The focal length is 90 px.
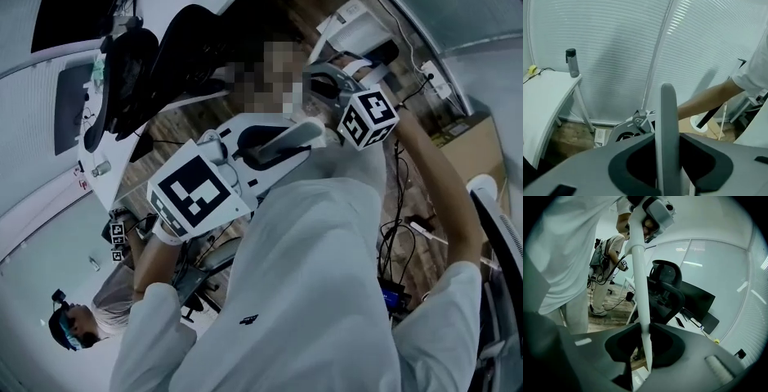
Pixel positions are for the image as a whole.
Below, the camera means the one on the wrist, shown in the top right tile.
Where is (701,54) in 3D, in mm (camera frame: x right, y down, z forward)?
(484, -393, 640)

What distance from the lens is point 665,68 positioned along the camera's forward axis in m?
0.74

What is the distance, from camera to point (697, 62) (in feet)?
2.28

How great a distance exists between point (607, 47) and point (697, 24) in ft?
2.30

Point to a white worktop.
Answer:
[535,105]

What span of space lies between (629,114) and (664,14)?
1042 mm

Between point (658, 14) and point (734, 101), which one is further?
point (734, 101)

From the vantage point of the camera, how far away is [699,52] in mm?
632

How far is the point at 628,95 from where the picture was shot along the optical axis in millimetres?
912

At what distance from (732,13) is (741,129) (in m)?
2.49

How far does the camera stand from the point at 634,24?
50.7cm

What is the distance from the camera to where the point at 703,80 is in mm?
831

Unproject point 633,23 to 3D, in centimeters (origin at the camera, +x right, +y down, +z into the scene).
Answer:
(-10.6, -48.9, 50.2)

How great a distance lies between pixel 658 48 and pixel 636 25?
0.760 ft

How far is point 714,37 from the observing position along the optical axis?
20.73 inches

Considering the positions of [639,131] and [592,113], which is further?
[592,113]

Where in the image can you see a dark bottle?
[570,62]

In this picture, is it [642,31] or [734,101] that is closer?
[642,31]
